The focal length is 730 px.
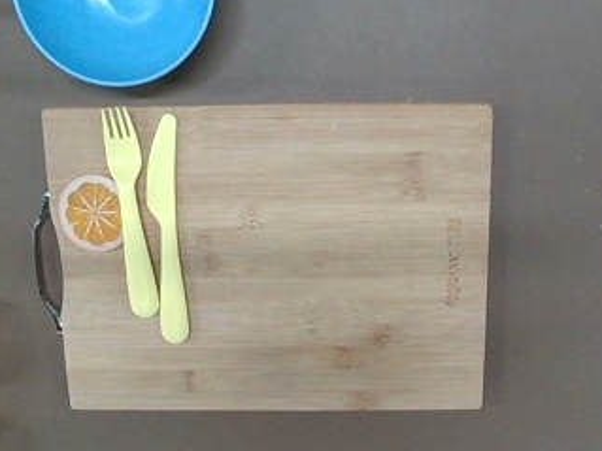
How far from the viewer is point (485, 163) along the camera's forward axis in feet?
1.748

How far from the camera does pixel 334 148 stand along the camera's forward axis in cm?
53.7

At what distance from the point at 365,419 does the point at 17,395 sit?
0.931 feet

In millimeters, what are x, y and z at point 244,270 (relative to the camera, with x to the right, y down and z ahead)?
(-43, 35, 559)

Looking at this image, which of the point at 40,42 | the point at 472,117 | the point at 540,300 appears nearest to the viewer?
the point at 40,42

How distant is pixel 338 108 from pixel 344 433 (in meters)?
0.261

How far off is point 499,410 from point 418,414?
0.066 meters

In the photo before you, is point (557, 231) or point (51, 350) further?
point (51, 350)

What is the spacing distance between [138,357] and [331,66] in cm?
26.9

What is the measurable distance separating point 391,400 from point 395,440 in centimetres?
4.1

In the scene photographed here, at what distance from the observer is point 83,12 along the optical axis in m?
0.520

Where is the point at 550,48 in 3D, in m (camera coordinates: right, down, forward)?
(0.182, -0.129, 0.528)

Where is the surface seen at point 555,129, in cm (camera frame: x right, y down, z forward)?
(19.0, -7.1, 53.8)

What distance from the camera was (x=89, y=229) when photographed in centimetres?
55.6

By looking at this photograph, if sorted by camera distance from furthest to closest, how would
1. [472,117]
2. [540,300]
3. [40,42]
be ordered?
1. [540,300]
2. [472,117]
3. [40,42]

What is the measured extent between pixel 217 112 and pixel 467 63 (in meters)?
0.185

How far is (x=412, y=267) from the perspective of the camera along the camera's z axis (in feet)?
1.807

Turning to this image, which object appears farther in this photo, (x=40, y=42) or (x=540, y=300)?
(x=540, y=300)

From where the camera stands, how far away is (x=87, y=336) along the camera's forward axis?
57.8 cm

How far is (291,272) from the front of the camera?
0.557 metres

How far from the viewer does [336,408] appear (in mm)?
577

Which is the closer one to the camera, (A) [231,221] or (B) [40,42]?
(B) [40,42]

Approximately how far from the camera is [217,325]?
22.42 inches
